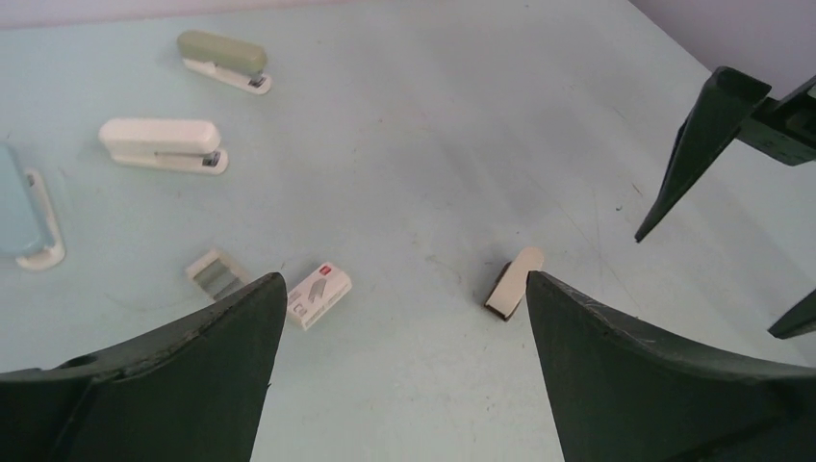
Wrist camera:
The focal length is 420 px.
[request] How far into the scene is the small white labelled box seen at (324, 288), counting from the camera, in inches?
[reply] 13.4 in
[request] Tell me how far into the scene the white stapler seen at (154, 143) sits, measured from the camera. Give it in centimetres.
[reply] 37.3 cm
